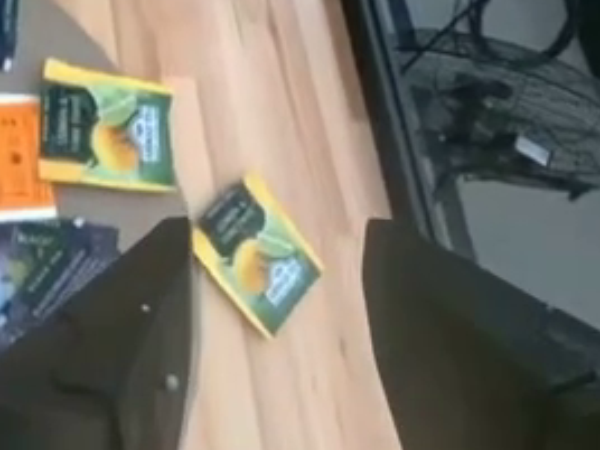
Measure the width of the yellow-green lemon packet at pixel (256, 256) from the image. I need it in cm.
7.3
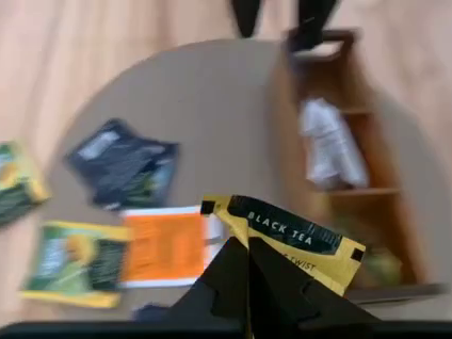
Measure the width of the packet at pixel (80, 248) from the image. I need it in cm.
7.0
